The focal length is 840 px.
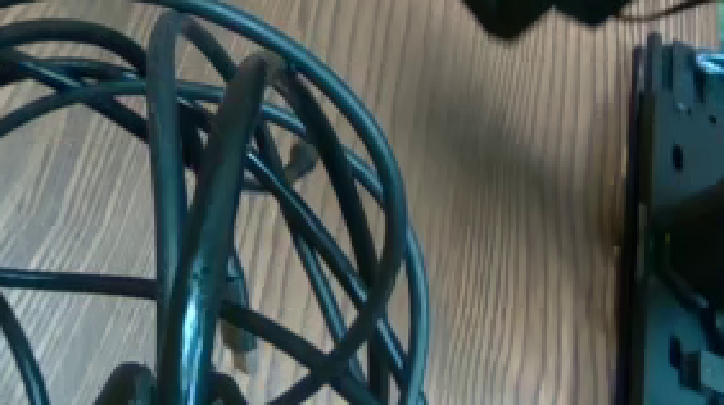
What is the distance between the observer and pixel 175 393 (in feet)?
0.266

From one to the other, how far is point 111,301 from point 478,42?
269mm

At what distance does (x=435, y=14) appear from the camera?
0.506m

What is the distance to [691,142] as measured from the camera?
19.51 inches

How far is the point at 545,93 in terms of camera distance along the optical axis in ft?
1.667

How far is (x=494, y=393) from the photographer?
0.415 meters

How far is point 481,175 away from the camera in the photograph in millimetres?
466

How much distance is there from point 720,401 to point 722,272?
0.062 m

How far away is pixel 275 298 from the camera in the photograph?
0.393 meters

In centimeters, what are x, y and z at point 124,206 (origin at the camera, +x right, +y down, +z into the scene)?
(-11.1, 0.2, 38.1)

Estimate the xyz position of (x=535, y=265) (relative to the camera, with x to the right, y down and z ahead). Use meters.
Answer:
(0.084, 0.030, 0.454)

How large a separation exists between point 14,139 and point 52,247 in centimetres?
5.8

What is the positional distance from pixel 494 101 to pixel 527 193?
2.25 inches

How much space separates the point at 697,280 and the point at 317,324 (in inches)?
6.97

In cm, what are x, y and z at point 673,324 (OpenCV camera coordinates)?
(14.2, 5.5, 43.8)

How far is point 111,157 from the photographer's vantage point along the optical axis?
0.390 m

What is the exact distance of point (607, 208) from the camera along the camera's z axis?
1.599 feet
